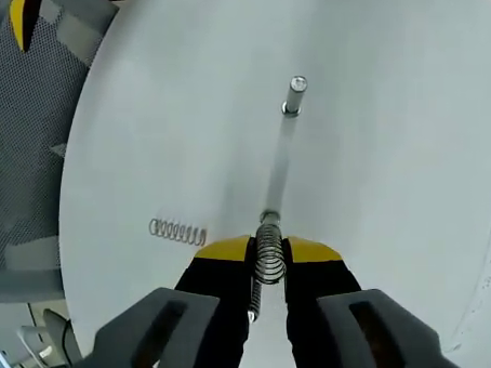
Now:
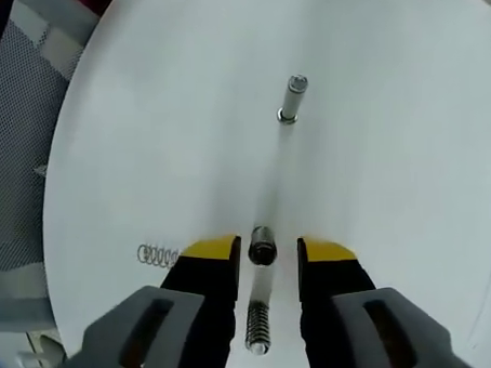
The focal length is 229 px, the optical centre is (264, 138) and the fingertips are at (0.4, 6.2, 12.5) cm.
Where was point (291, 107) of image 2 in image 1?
[294, 102]
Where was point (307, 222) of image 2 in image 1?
[307, 215]
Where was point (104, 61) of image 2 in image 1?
[123, 51]
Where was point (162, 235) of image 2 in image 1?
[173, 212]
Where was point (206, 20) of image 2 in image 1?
[220, 15]
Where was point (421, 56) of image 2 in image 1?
[425, 59]
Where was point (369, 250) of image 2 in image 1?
[361, 247]
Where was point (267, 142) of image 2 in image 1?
[271, 133]
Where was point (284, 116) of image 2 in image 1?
[288, 109]
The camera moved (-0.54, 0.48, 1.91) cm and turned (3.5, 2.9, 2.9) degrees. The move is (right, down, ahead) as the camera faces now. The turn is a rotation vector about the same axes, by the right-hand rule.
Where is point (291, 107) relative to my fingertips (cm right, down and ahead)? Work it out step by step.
Match in image 1: (294, 102)
Lens distortion: small
Without the rotation = (294, 102) rotated by (-3.5, -2.9, -2.9) degrees = (281, 115)
Parallax in x = 281 - 291 = -10 px
Pixels from centre = 281 - 264 = 17 px
Depth = (focal length * move right - pixels from centre * move ahead) / parallax = (229 * (-0.54) - 17 * 1.91) / (-10) = (-123.66 - 32.47) / (-10) = -156.13 / (-10) = 15.6 cm
Right of the camera = (x - centre x) * depth / focal length = (291 - 264) * 15.6 / 229 = 1.8 cm
Down from the camera = (y - centre y) * depth / focal length = (107 - 138) * 15.6 / 229 = -2.1 cm
From the fingertips = (right, down, depth) - fingertips = (1.8, -2.1, 15.6) - (0.4, 6.2, 12.5) = (1.4, -8.3, 3.1) cm
Would closing now pinch that exact spot? no
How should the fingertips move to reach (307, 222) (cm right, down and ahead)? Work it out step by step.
Match in image 1: (307, 215)
Lens distortion: too large to triangulate
Depth ~ 16.7 cm
Right of the camera ~ 3.4 cm
Down from the camera ~ 6.5 cm
From the fingertips = (right, down, depth) - fingertips = (3.4, 6.5, 16.7) - (0.4, 6.2, 12.5) = (3.0, 0.3, 4.2) cm
Would closing now pinch that exact spot? no
